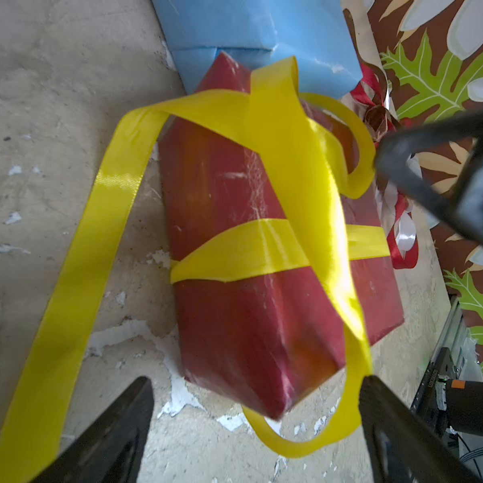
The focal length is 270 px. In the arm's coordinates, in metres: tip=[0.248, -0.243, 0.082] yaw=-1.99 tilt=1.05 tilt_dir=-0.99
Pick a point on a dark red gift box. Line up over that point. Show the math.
Dark red gift box: pixel (261, 327)
Going straight down, the gripper lands at: (258, 391)
Error right in the picture ≈ -0.001 m
Error up in the picture ≈ 0.020 m
Picture right, in the arm's axes = (cos(yaw), sin(yaw)) = (cos(-1.99), sin(-1.99)) = (-0.407, -0.913)
Picture up, in the arm's axes = (-sin(yaw), cos(yaw)) = (0.913, -0.407)
Move = error right × picture right + error up × picture up = -0.001 × (-0.407, -0.913) + 0.020 × (0.913, -0.407) = (0.019, -0.007) m
Goal = tip + move = (0.248, -0.243) + (0.019, -0.007) = (0.267, -0.250) m
Length of the move = √(0.019² + (-0.007)²) = 0.02025 m
Lined up already (within 0.02 m)? 0.02025 ≥ 0.02, so no
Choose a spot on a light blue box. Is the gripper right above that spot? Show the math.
Light blue box: pixel (264, 31)
Going straight down, the gripper lands at: (258, 391)
Error right in the picture ≈ -0.005 m, ignoring height (the point only appears right of the landing spot because of the viewpoint)
Error up in the picture ≈ 0.156 m
Picture right, in the arm's axes = (cos(yaw), sin(yaw)) = (cos(-1.99), sin(-1.99)) = (-0.407, -0.913)
Picture up, in the arm's axes = (-sin(yaw), cos(yaw)) = (0.913, -0.407)
Move = error right × picture right + error up × picture up = -0.005 × (-0.407, -0.913) + 0.156 × (0.913, -0.407) = (0.144, -0.059) m
Goal = tip + move = (0.248, -0.243) + (0.144, -0.059) = (0.392, -0.302) m
Length of the move = √(0.144² + (-0.059)²) = 0.156 m
Lined up (within 0.02 m)? 0.156 ≥ 0.02, so no
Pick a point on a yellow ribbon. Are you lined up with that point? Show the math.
Yellow ribbon: pixel (38, 399)
Going straight down, the gripper lands at: (258, 391)
Error right in the picture ≈ -0.054 m
Error up in the picture ≈ -0.004 m
Picture right, in the arm's axes = (cos(yaw), sin(yaw)) = (cos(-1.99), sin(-1.99)) = (-0.407, -0.913)
Picture up, in the arm's axes = (-sin(yaw), cos(yaw)) = (0.913, -0.407)
Move = error right × picture right + error up × picture up = -0.054 × (-0.407, -0.913) + (-0.004) × (0.913, -0.407) = (0.018, 0.051) m
Goal = tip + move = (0.248, -0.243) + (0.018, 0.051) = (0.266, -0.192) m
Length of the move = √(0.018² + 0.051²) = 0.054 m
Lined up (within 0.02 m)? 0.054 ≥ 0.02, so no
